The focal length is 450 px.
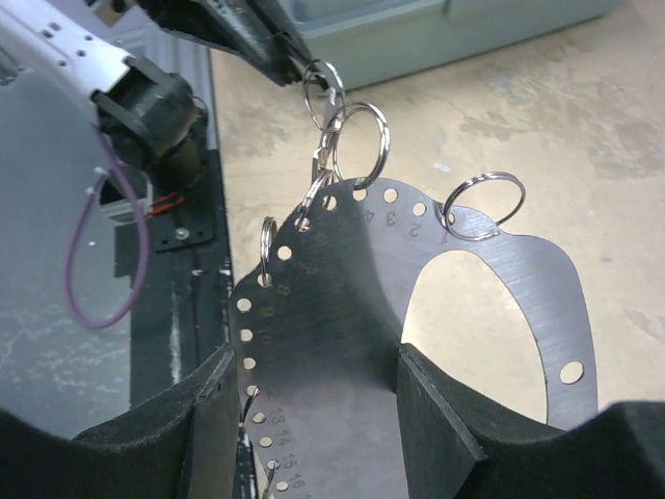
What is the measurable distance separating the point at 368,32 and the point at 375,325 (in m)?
0.437

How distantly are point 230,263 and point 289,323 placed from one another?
1.215 ft

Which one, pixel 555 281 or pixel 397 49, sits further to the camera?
pixel 397 49

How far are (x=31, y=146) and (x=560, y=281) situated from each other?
2.189 ft

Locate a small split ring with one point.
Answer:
(323,78)

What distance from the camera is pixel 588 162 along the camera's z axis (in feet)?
1.620

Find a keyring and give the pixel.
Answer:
(478, 237)

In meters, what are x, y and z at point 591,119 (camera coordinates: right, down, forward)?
(0.297, -0.149, 0.518)

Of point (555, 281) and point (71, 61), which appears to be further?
point (71, 61)

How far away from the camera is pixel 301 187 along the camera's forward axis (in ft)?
1.706

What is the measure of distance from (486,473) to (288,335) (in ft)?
0.272

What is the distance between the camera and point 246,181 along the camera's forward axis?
533 mm

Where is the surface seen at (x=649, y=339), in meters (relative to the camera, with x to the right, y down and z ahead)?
(0.287, 0.081, 0.406)

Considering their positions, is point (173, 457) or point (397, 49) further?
point (397, 49)

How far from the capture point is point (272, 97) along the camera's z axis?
0.587 metres

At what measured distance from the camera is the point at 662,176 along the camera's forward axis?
1.566 ft

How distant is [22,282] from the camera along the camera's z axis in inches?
19.67

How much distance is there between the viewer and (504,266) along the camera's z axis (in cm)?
14.3

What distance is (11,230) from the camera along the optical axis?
533 millimetres
